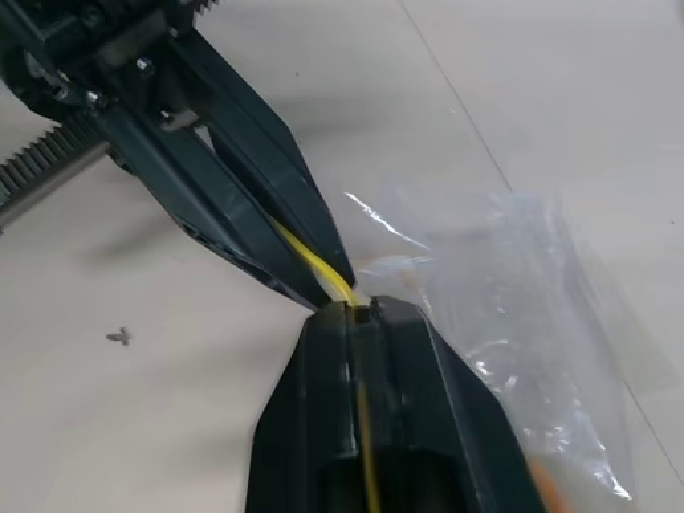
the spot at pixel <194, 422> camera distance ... 18.1cm
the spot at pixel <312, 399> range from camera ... 6.8cm
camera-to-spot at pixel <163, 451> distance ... 17.4cm
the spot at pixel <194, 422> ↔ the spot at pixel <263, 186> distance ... 10.5cm
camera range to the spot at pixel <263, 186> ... 11.7cm
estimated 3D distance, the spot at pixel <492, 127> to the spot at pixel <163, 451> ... 22.9cm
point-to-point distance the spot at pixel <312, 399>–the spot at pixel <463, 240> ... 18.8cm
